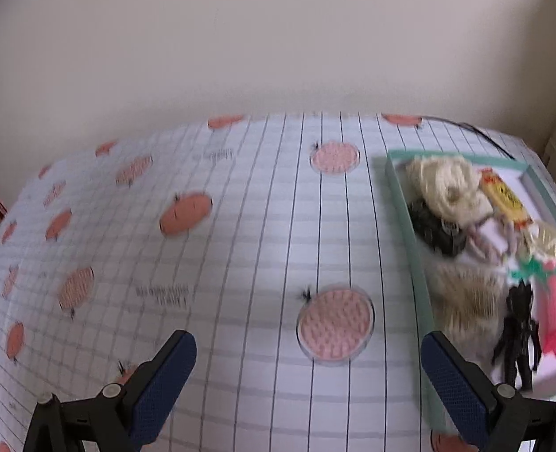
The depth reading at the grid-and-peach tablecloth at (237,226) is 11 inches.
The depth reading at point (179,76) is 17 inches.
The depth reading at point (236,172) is 14 inches.
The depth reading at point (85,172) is 18 inches.
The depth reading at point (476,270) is 7 inches.
